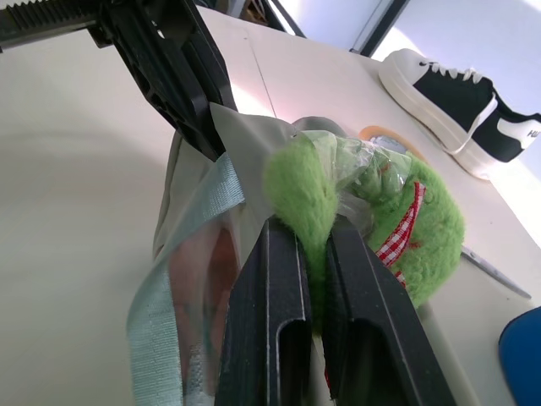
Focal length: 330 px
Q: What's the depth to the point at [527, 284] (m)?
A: That's 0.411m.
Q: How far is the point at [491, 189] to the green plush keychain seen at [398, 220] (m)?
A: Looks like 0.539m.
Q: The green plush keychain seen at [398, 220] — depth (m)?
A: The depth is 0.097m.
